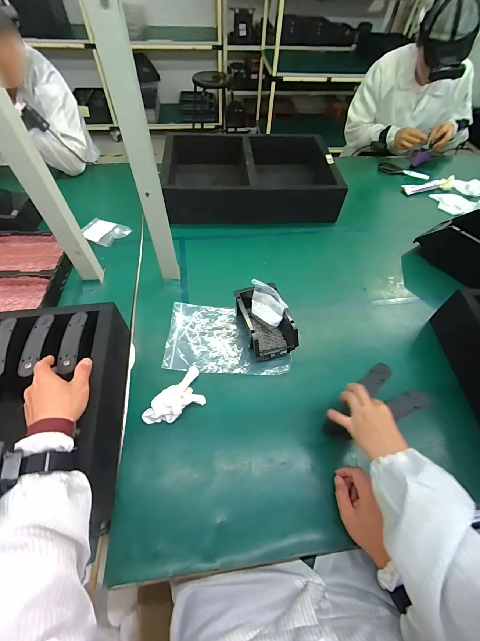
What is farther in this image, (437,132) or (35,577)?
(437,132)

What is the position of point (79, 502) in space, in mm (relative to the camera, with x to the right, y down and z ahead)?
(-190, 216, 333)

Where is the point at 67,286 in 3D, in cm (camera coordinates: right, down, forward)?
(-45.2, -8.8, 73.4)

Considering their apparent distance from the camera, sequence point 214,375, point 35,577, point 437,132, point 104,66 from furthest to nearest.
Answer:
point 437,132 > point 214,375 > point 104,66 > point 35,577

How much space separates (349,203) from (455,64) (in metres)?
0.62

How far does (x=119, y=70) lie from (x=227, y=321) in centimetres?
48.5

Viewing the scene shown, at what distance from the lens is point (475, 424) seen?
0.54 metres

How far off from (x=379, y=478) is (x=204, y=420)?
0.32m

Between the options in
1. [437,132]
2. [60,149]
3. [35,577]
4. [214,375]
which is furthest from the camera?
[437,132]

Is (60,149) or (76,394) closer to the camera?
(76,394)

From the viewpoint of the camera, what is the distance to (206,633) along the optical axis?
41.5 cm

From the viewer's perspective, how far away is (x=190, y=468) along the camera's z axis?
500 millimetres

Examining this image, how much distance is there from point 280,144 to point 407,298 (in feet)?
3.19

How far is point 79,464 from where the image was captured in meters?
0.38

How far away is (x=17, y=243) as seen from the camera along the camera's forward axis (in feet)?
2.69

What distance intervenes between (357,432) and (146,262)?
0.67m

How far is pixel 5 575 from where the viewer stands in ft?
0.87

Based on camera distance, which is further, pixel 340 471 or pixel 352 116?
pixel 352 116

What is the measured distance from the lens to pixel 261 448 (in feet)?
1.74

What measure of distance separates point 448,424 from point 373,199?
117.9 cm

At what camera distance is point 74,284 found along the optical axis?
2.411 ft

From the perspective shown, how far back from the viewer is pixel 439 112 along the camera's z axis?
143.5cm

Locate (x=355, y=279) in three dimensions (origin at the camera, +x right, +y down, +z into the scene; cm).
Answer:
(33.7, -12.1, 81.6)
